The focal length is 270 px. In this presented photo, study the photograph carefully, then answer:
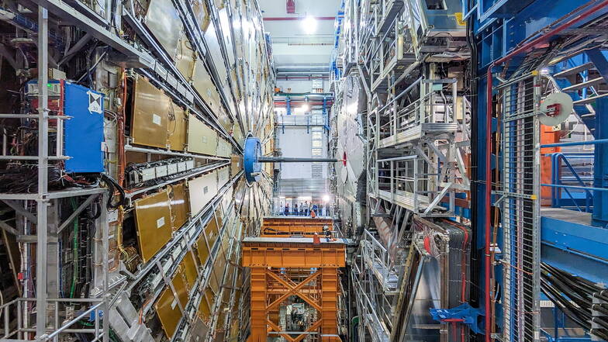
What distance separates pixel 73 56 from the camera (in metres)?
2.78

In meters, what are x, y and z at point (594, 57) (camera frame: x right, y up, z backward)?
(3.51, 1.37, -3.28)

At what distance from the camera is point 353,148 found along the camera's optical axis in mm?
10336

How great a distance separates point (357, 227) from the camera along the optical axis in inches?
383

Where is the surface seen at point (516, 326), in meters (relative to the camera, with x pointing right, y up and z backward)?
(3.00, -2.18, -3.82)

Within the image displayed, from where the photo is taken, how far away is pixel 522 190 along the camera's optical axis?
3.66m

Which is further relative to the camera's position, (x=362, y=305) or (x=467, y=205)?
(x=362, y=305)

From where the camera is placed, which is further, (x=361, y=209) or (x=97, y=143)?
(x=361, y=209)

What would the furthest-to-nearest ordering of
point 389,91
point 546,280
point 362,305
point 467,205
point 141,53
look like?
point 362,305, point 389,91, point 467,205, point 546,280, point 141,53

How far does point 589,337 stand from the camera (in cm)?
525

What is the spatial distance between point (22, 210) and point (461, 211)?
6.67m

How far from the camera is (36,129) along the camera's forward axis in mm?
2518

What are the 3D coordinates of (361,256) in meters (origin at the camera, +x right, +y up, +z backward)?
(1.94, -2.90, -9.23)

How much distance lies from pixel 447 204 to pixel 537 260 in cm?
306

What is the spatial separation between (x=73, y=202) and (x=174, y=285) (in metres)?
2.30

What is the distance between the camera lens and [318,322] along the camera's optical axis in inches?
329

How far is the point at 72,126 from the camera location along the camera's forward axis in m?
2.41

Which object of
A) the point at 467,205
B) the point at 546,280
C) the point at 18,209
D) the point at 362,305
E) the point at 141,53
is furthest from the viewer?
the point at 362,305

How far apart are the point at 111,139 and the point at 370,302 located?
25.0 feet

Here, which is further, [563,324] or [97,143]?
[563,324]

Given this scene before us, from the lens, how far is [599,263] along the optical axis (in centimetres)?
291

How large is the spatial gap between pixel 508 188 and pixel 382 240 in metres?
4.66

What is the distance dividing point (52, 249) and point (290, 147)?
745 inches
